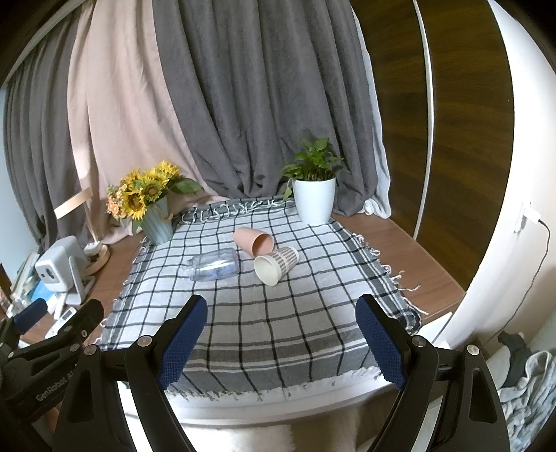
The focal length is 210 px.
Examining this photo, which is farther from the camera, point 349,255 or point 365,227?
point 365,227

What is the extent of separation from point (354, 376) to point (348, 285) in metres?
0.233

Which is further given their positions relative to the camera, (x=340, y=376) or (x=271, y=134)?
(x=271, y=134)

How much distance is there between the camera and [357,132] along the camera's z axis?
0.589m

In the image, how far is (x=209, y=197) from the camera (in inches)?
32.69

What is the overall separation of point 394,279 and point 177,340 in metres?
0.493

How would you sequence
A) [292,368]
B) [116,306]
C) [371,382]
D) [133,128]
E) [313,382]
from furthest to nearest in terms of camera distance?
1. [133,128]
2. [371,382]
3. [116,306]
4. [313,382]
5. [292,368]

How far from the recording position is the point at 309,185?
2.006 ft

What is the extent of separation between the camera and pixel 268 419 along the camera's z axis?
475 mm

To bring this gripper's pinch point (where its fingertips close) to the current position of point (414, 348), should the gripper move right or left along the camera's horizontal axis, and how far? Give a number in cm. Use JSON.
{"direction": "right", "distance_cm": 5.1}

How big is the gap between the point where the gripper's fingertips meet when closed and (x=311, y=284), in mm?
357

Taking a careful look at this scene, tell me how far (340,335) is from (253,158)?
0.631 metres

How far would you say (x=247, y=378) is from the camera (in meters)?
0.339

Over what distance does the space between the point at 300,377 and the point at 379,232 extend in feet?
1.614

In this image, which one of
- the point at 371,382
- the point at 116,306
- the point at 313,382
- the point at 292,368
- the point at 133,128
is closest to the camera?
the point at 292,368

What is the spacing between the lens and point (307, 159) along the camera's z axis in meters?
0.596

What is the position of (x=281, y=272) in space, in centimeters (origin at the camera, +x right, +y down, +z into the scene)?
(0.1, 7.4, 46.4)

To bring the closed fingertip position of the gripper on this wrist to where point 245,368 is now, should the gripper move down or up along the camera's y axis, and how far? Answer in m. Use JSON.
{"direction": "down", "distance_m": 0.191}

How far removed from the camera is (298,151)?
2.421 ft

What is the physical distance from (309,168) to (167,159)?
1.681ft

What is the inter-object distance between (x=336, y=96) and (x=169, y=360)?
2.336ft

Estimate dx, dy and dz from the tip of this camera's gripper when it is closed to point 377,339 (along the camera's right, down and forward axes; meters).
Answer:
(0.042, 0.008, -0.048)

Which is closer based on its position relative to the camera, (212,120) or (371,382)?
(371,382)

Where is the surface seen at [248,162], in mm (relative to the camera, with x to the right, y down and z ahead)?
(-118, -276, 738)

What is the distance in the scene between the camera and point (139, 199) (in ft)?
1.709

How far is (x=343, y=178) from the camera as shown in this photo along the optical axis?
70.1cm

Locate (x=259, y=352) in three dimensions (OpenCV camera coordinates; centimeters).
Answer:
(-3.8, 20.1, 33.8)
